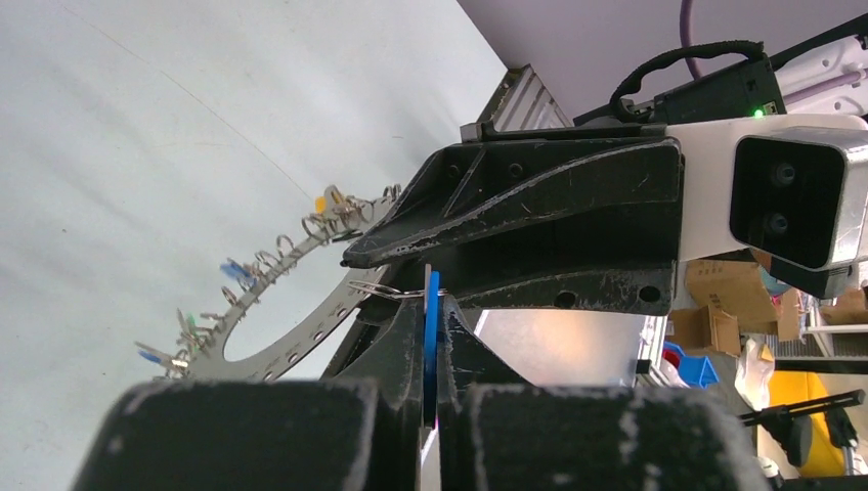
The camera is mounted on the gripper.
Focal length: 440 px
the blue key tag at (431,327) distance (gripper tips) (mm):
41
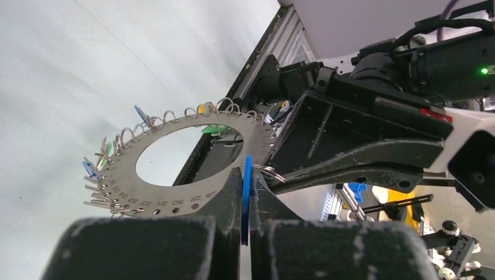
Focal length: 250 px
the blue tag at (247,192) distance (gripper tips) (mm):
48
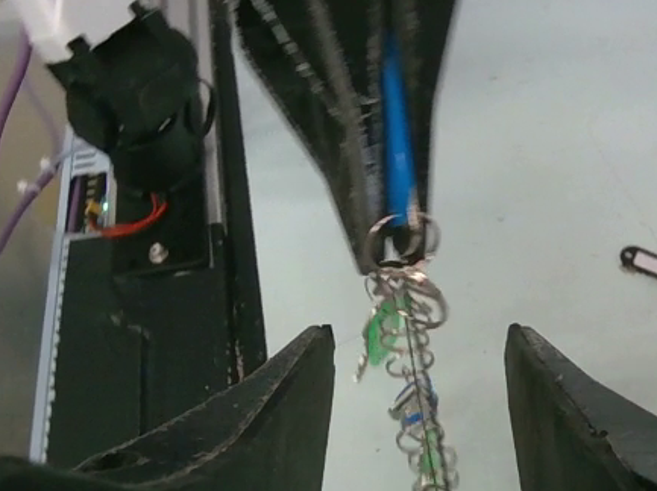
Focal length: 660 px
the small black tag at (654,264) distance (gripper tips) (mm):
395
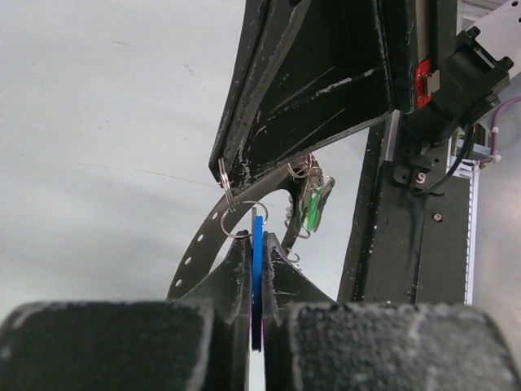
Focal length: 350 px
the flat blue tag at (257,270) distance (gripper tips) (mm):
48
